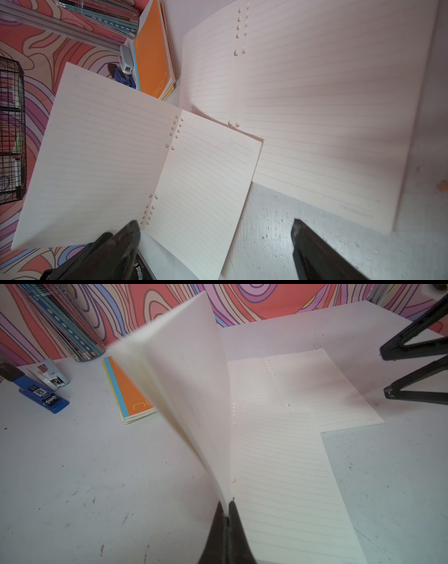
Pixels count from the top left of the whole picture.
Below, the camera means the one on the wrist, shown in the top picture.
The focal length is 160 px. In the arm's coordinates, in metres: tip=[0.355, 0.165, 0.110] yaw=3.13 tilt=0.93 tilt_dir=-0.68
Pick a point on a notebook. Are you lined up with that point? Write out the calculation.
Notebook: at (102, 155)
Going straight down, the gripper lands at: (286, 196)
Gap right in the image ≈ -0.194 m
Gap up in the image ≈ 0.036 m
Image right, in the arm's axes = (cos(yaw), sin(yaw)) = (cos(3.13), sin(3.13)) = (-1.000, 0.012)
Image up, in the arm's axes = (-sin(yaw), cos(yaw)) = (-0.012, -1.000)
Move = gap right · image right + gap up · image up = -0.194 · (-1.000, 0.012) + 0.036 · (-0.012, -1.000) = (0.194, -0.038) m
New position = tip + move = (0.355, 0.165) + (0.194, -0.038) = (0.549, 0.127) m
Distance to move = √(0.194² + (-0.038)²) = 0.198 m
Lined up (within 0.02 m)? 0.198 ≥ 0.02, so no
